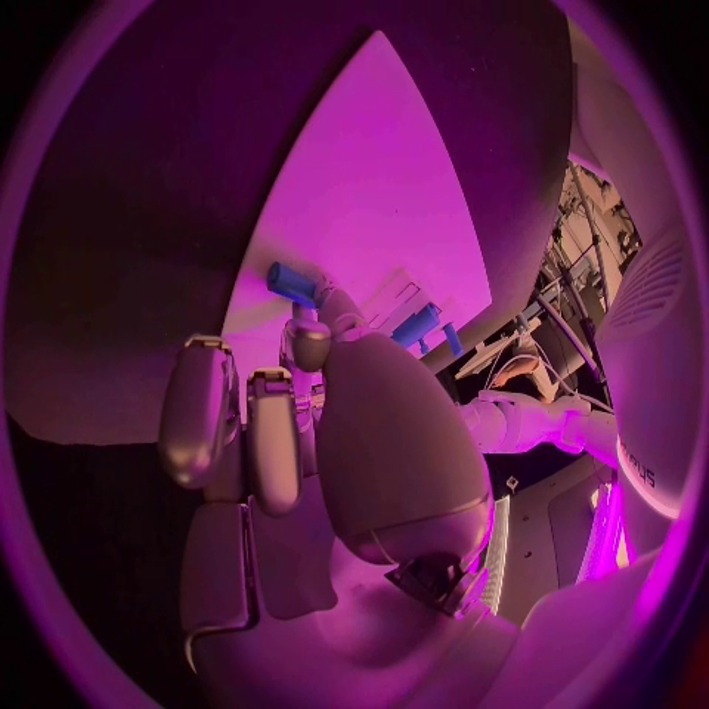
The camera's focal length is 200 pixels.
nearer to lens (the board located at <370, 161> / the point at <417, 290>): board located at <370, 161>
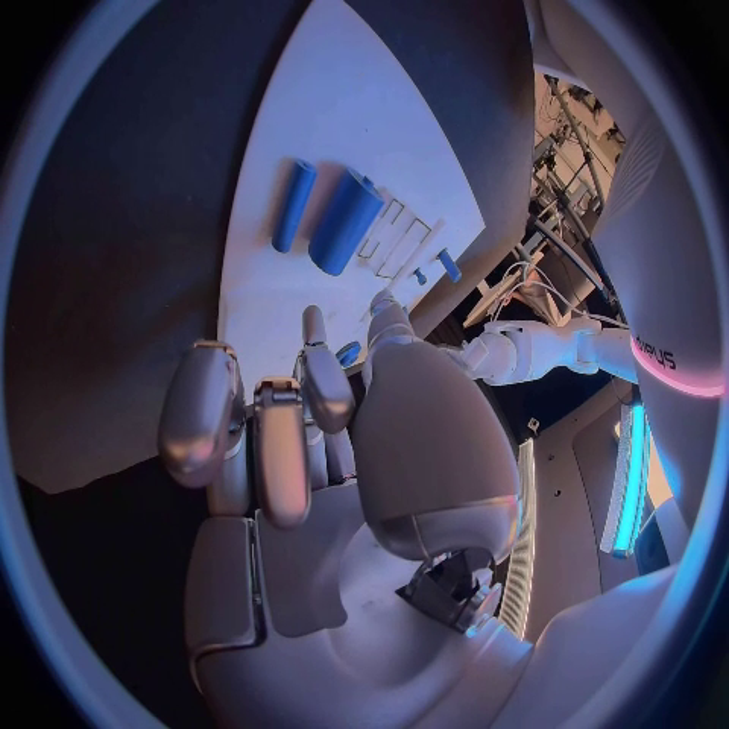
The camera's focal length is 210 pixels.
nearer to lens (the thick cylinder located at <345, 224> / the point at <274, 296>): thick cylinder located at <345, 224>
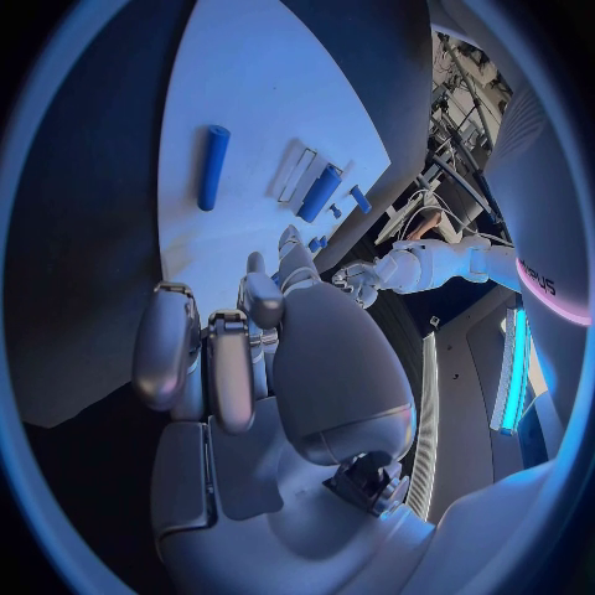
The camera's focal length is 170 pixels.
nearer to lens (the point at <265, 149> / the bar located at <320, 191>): point at <265, 149>
